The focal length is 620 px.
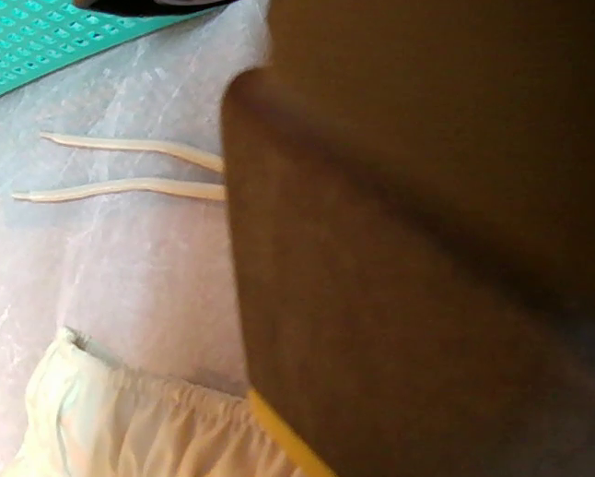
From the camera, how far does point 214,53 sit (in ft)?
0.79

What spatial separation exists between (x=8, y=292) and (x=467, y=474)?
0.868 ft

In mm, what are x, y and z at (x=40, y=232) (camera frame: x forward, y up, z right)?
(259, 2, -117)

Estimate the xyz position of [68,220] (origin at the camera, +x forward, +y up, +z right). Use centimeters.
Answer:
(25.2, 0.7, -9.9)

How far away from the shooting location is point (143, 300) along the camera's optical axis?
21.8 cm

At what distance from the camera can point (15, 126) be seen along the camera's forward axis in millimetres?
299

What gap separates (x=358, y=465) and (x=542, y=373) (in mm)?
21

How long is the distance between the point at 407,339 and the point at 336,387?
0.01 meters

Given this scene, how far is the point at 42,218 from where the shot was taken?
26.2 centimetres

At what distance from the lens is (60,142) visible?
272 millimetres

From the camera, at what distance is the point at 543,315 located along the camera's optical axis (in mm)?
33

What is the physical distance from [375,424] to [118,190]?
213mm

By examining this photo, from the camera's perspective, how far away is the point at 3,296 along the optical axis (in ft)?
0.86

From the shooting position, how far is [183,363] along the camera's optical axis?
0.20 m

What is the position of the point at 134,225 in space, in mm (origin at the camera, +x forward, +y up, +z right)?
(230, 5, -63)

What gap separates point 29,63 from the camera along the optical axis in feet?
0.94

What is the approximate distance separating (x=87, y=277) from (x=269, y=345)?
20.1cm

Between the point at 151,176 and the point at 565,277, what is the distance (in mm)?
217
